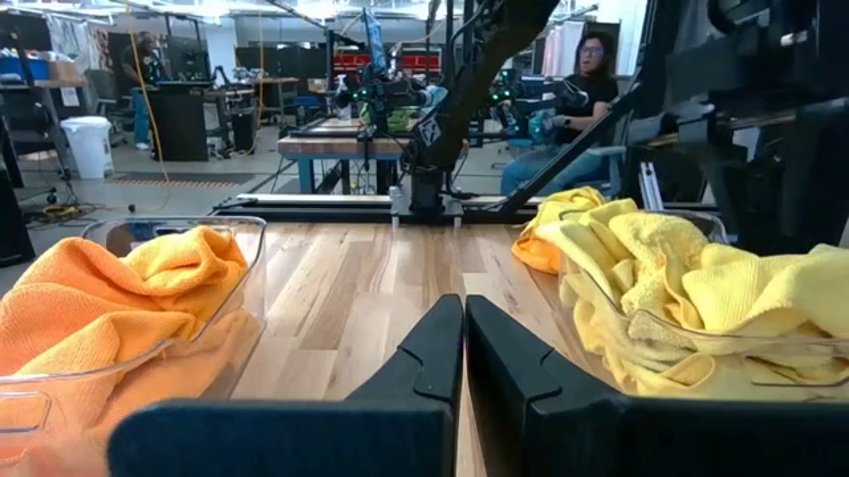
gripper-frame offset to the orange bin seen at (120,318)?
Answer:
21.5 centimetres left, then 8.9 centimetres down, then 15.1 centimetres forward
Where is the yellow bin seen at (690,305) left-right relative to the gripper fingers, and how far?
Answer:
17.5 centimetres right
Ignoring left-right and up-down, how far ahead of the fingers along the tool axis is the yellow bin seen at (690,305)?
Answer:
approximately 17.2 centimetres
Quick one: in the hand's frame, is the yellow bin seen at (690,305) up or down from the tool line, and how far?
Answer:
8.9 centimetres down
